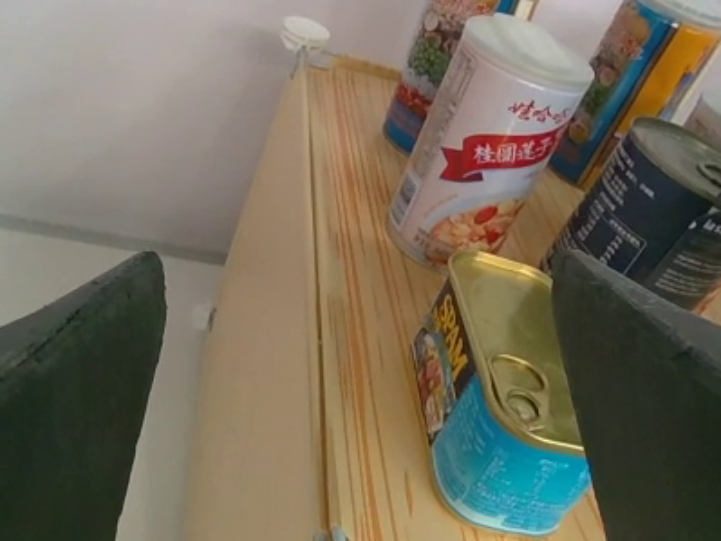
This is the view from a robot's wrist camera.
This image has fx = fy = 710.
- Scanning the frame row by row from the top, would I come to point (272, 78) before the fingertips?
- Yes.
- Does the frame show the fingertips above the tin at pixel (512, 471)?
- Yes.
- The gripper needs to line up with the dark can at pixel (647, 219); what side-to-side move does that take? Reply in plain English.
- The off-center distance of the dark can at pixel (647, 219) from the gripper centerline is 12.5 cm right.
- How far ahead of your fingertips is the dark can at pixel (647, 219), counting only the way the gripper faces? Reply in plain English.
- In the pointing direction, the distance still to close between the jaws and the dark can at pixel (647, 219) is 10.1 cm.
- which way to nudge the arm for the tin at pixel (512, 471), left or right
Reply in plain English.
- The lateral correction needed for the tin at pixel (512, 471) is to the right.
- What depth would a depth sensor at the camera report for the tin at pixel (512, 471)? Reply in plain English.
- The depth at the tin at pixel (512, 471) is 22.4 cm.
